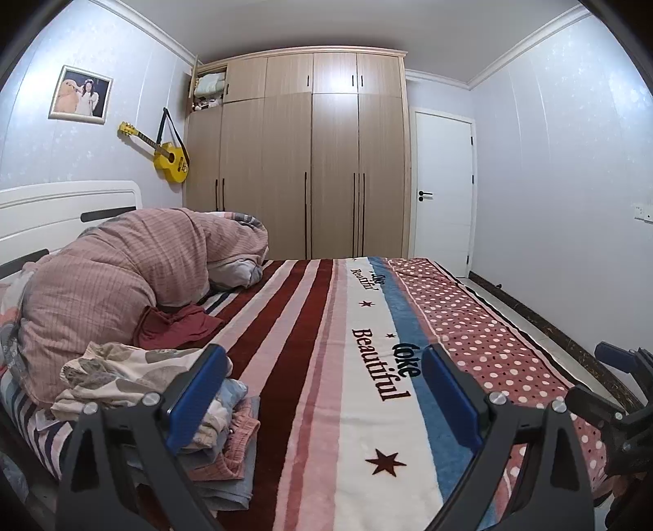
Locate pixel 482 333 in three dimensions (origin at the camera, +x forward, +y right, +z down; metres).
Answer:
(0.595, 0.444, 0.163)

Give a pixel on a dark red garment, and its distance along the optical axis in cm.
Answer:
(176, 327), 64.7 cm

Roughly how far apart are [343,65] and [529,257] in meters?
2.45

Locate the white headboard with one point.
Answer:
(61, 204)

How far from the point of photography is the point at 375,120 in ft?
6.20

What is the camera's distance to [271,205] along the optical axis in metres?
2.14

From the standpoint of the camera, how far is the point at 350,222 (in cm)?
216.9

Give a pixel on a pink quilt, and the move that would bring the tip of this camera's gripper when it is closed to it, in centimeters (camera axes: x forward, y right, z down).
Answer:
[123,278], offset (34.4, -50.4, -2.7)

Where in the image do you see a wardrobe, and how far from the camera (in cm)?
(327, 163), 202.6 cm

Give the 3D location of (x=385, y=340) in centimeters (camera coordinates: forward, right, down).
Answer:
(61.5, 15.4, 16.8)

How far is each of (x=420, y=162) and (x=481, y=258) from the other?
133.3 cm

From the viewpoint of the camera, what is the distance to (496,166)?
2.04m

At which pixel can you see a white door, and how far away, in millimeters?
(443,192), 2583 millimeters

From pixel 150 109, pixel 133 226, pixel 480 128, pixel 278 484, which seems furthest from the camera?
pixel 480 128

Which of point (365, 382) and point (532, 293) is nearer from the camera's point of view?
point (365, 382)

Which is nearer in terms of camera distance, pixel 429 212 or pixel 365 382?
pixel 365 382

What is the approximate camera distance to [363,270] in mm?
1244

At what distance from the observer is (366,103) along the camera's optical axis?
184.5 cm

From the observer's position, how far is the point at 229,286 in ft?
3.22

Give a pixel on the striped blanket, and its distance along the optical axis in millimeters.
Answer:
[310,327], 701 millimeters

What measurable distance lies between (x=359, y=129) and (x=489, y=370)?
6.910 feet

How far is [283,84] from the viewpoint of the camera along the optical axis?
1.80 meters

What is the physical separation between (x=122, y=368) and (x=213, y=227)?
65.1 cm
